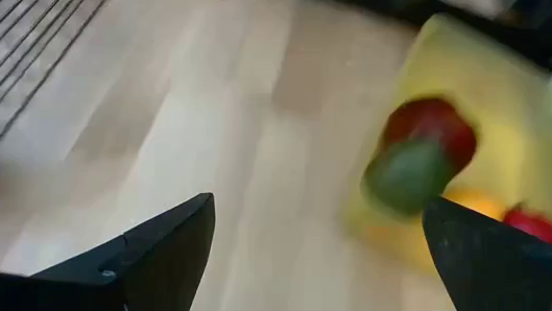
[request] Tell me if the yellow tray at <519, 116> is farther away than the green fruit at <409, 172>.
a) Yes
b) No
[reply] a
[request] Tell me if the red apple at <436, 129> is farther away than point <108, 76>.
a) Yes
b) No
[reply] b
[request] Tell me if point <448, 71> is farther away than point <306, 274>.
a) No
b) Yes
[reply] b
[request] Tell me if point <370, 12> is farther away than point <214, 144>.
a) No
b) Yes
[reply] b
